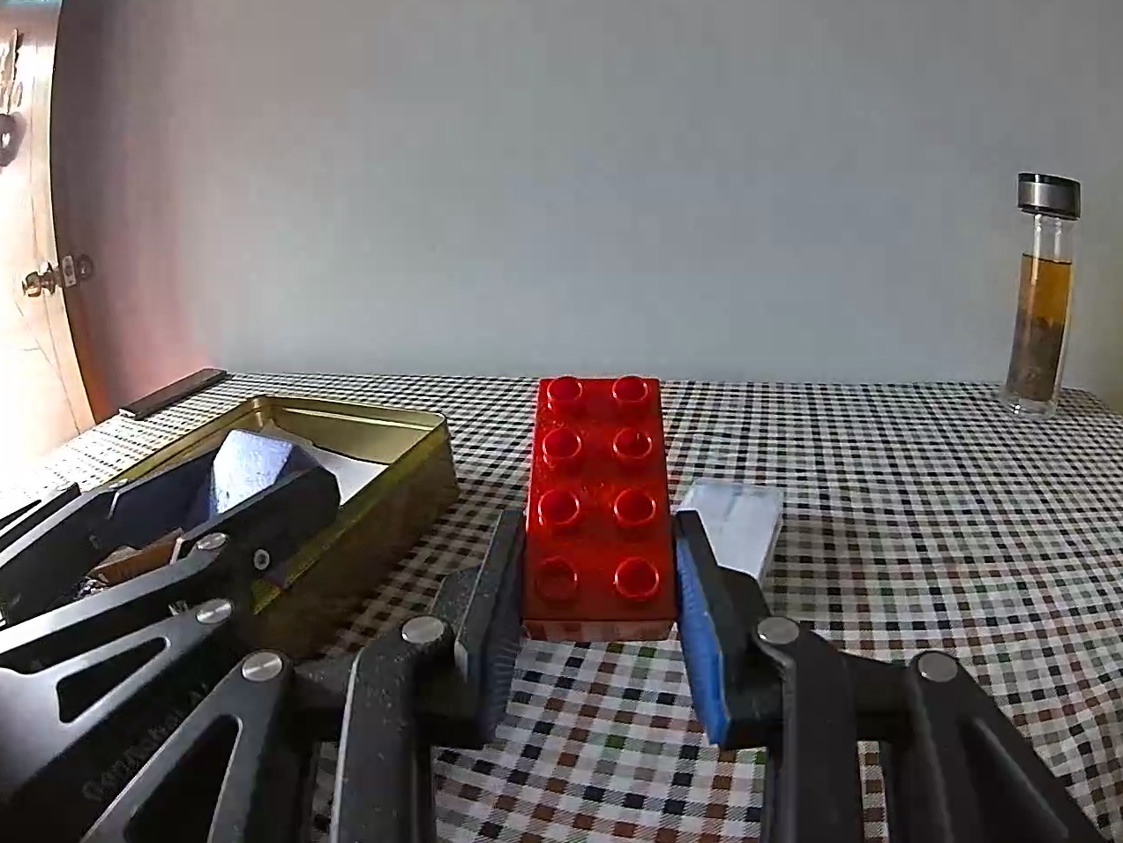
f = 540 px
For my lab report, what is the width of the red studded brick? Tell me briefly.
3 centimeters
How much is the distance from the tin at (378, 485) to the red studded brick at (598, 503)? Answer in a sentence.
I'd say 18 centimeters.
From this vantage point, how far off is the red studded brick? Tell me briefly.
11 centimeters.
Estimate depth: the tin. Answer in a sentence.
The depth is 25 centimeters.
